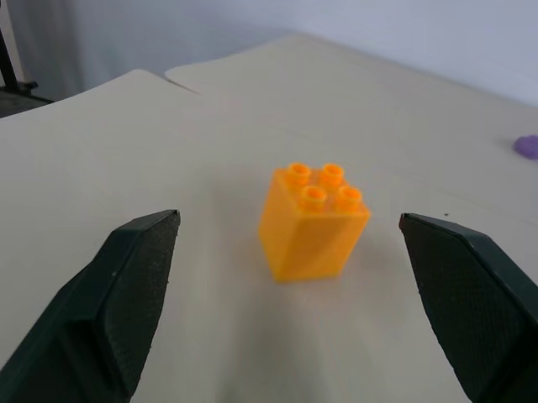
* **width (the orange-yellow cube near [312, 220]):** 54 millimeters
